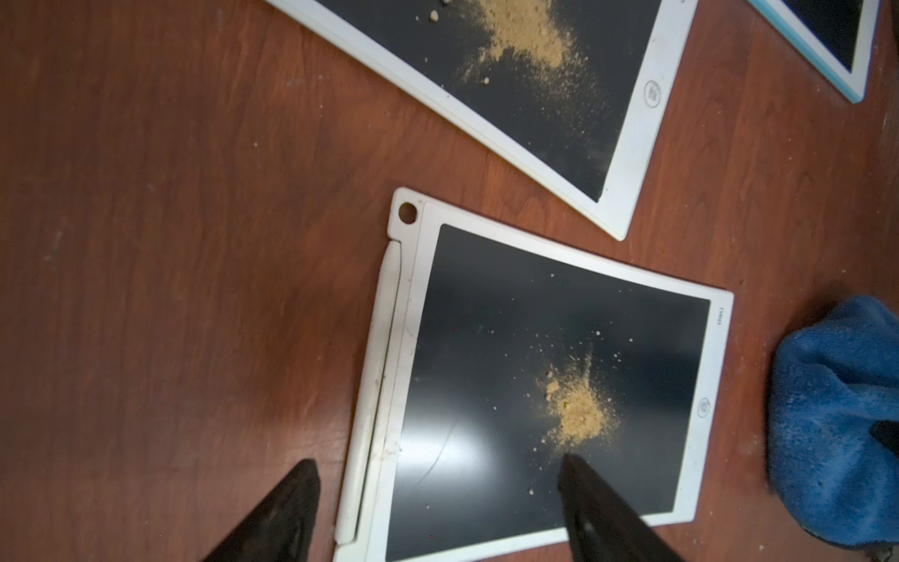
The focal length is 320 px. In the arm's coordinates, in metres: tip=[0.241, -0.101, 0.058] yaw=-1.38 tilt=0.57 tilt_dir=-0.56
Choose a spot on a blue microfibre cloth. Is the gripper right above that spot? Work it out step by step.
Blue microfibre cloth: pixel (810, 449)
Spot straight below the gripper: (401, 409)
Gap right in the image ≈ 0.301 m
Gap up in the image ≈ -0.068 m
Image right, in the arm's axes = (cos(yaw), sin(yaw)) = (cos(-1.38), sin(-1.38)) = (0.190, -0.982)
Image up, in the arm's axes = (-sin(yaw), cos(yaw)) = (0.982, 0.190)
Move = gap right * image right + gap up * image up = 0.301 * (0.190, -0.982) + (-0.068) * (0.982, 0.190) = (-0.010, -0.309) m
Goal = tip + move = (0.241, -0.101) + (-0.010, -0.309) = (0.231, -0.410) m
Length of the move = sqrt((-0.010)^2 + (-0.309)^2) = 0.309 m
Lined up (within 0.02 m)? 0.309 >= 0.02, so no
